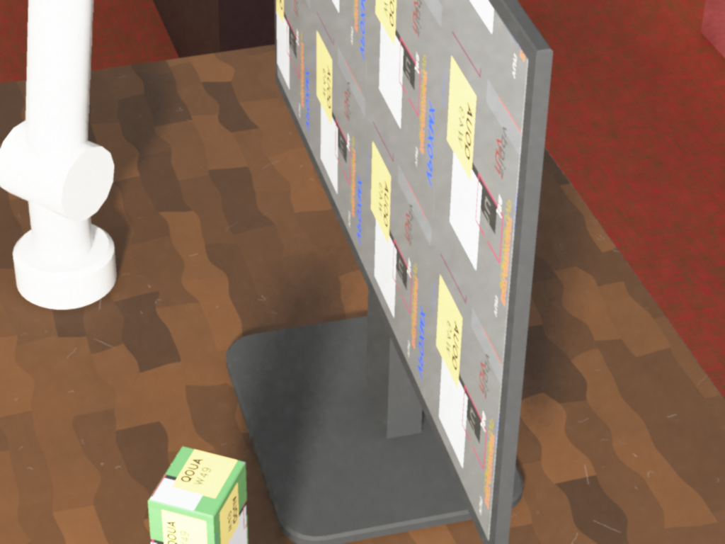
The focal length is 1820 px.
> in the picture how much farther away pixel x=405, y=264 is than pixel x=498, y=365
0.16 m
> in the picture how much farther away pixel x=411, y=395 is than the monitor seen at x=432, y=261
0.21 m
> From the camera, how far is pixel x=263, y=343?
1.35 m
> What's the distance from my viewpoint to pixel x=583, y=367?
1.35 m
> Find the distance between pixel x=387, y=515 and the camera.
1.21 m
> Need depth of pixel x=377, y=534 from the camera.
1.20 m
